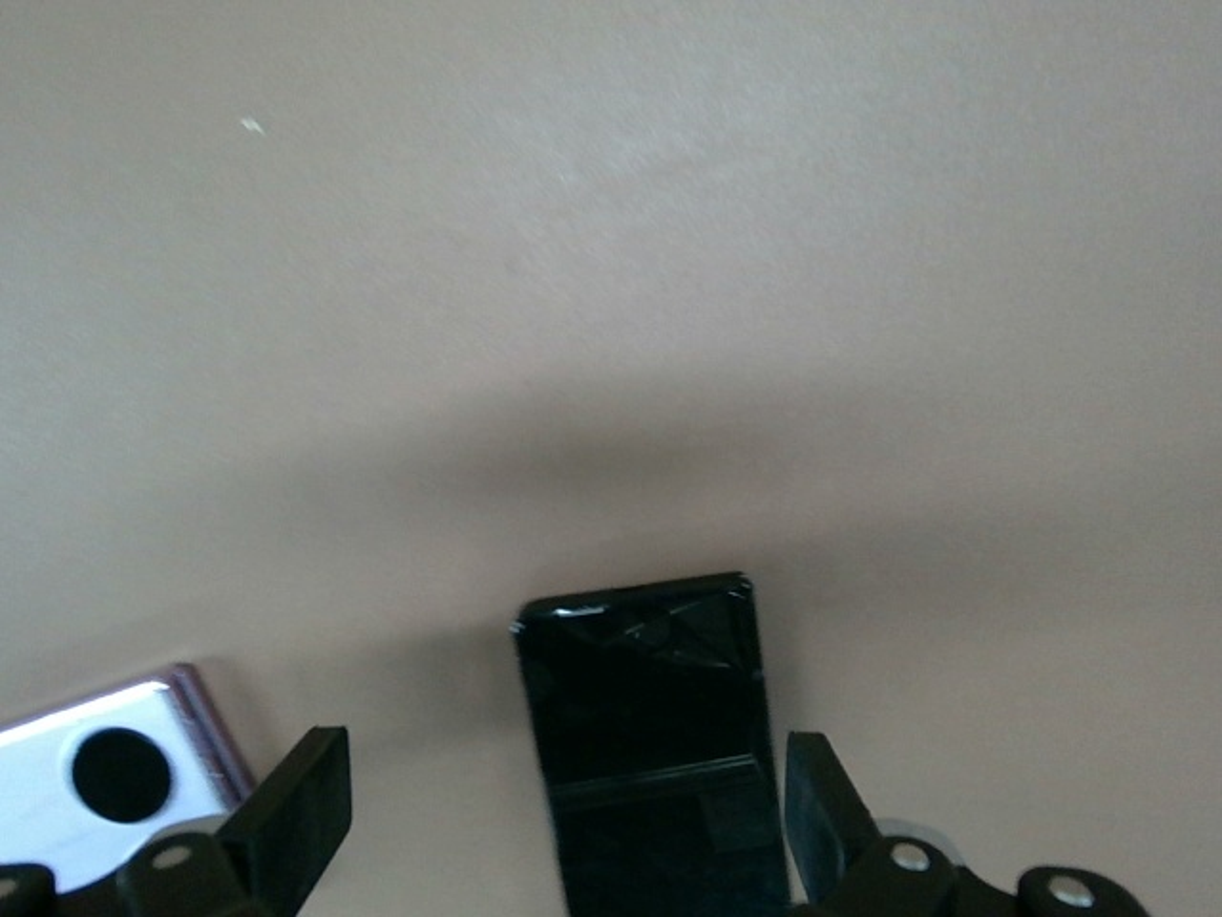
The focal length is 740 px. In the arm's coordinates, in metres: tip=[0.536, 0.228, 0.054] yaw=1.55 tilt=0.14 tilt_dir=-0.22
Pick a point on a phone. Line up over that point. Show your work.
Phone: pixel (642, 677)
Spot straight below the gripper: (586, 641)
Offset right in the image ≈ 0.016 m
Offset up in the image ≈ -0.012 m
Image right, in the arm's axes = (cos(yaw), sin(yaw)) = (cos(1.55), sin(1.55)) = (0.021, 1.000)
Image up, in the arm's axes = (-sin(yaw), cos(yaw)) = (-1.000, 0.021)
Move = offset right × image right + offset up × image up = 0.016 × (0.021, 1.000) + (-0.012) × (-1.000, 0.021) = (0.012, 0.016) m
Target = tip + move = (0.536, 0.228) + (0.012, 0.016) = (0.548, 0.244) m
Length of the move = √(0.012² + 0.016²) = 0.02000 m
Lined up before moving (within 0.02 m)? 0.02000 ≥ 0.02, so no
